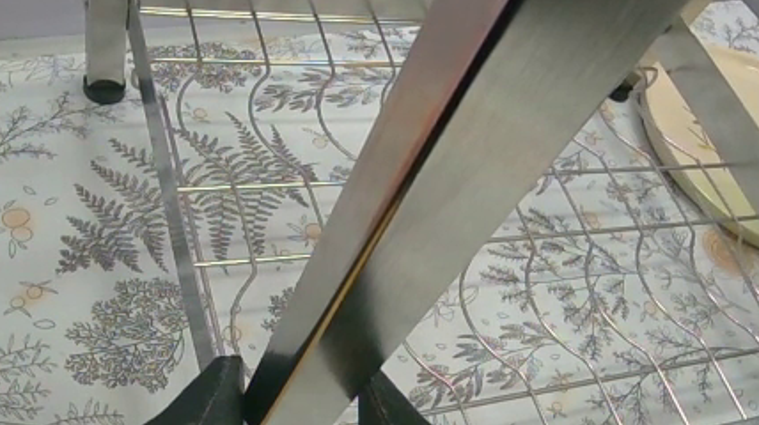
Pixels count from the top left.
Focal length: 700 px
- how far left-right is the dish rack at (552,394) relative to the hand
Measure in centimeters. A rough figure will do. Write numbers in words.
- right by fourteen centimetres
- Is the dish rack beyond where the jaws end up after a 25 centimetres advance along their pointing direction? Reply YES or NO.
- NO
